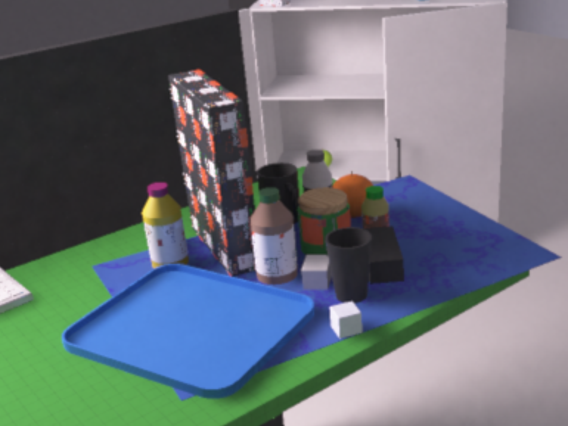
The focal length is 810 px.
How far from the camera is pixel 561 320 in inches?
104.21

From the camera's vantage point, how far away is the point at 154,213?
1.28 m

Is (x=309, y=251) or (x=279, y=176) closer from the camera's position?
(x=309, y=251)

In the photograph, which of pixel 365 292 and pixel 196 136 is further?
pixel 196 136

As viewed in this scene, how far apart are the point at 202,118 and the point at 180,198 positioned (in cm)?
59.3

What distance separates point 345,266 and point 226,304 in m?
0.19

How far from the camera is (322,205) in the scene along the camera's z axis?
126.9 cm

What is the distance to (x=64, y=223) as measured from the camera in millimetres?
1637

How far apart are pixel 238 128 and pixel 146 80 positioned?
0.52 metres

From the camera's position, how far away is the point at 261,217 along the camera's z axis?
1214 mm

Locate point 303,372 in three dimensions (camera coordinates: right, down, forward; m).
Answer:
(0.025, 0.207, 1.042)

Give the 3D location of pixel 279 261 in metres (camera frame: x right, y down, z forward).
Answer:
(-0.007, 0.074, 1.234)

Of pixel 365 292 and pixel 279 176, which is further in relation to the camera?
pixel 279 176

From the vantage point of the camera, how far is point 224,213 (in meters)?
1.24

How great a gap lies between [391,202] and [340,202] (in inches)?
9.44

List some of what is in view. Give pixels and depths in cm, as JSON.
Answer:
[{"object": "tray", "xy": [191, 329], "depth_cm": 115.2}, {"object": "box", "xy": [385, 257], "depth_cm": 121.8}, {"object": "block", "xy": [345, 320], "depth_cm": 109.2}]

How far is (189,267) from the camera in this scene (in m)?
1.29

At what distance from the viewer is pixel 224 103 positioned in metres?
1.18
